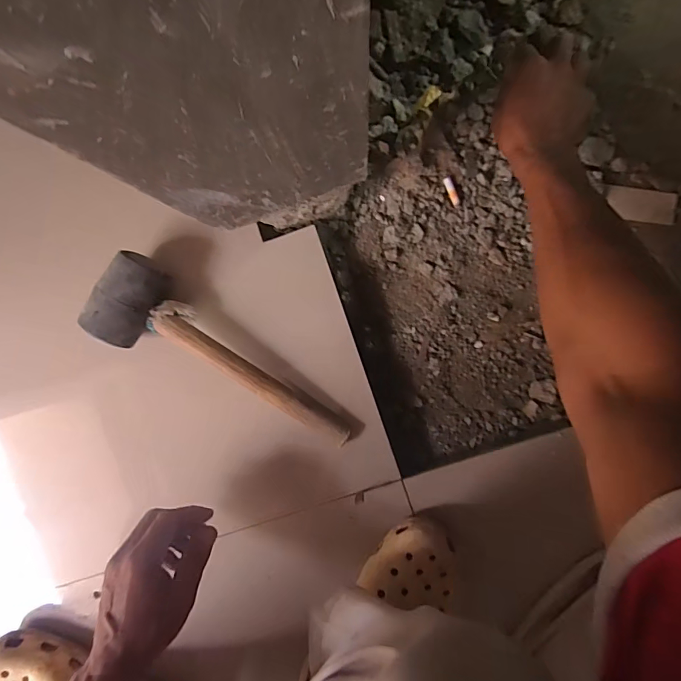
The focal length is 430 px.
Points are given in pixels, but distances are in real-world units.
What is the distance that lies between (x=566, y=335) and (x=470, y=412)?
0.24m

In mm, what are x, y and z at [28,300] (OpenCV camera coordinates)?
(-528, -67, 720)

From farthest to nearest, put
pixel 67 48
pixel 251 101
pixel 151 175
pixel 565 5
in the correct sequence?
pixel 565 5
pixel 151 175
pixel 251 101
pixel 67 48

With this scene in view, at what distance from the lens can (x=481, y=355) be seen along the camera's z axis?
49.7cm

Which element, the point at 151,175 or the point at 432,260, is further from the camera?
the point at 432,260

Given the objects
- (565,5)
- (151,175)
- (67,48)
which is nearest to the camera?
(67,48)

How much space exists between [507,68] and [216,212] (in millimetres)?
381

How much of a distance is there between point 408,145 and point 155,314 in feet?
1.08

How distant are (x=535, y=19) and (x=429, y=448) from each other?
488 mm

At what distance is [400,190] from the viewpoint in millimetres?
482

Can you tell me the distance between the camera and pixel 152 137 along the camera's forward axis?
185 mm

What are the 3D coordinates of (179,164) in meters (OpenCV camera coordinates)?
(-0.080, -0.088, 0.213)

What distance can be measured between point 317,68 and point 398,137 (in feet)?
1.08

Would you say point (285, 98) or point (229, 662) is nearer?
point (285, 98)

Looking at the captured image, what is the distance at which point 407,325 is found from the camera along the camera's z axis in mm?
502

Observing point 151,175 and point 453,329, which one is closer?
point 151,175

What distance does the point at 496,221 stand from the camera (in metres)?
0.48

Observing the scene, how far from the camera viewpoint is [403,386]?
20.05 inches

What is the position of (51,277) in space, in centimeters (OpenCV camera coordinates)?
(-50.2, -10.9, 73.9)

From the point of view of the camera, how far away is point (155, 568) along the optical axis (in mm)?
385

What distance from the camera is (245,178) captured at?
0.854 feet

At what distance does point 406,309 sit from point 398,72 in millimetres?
269

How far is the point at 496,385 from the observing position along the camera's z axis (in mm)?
504
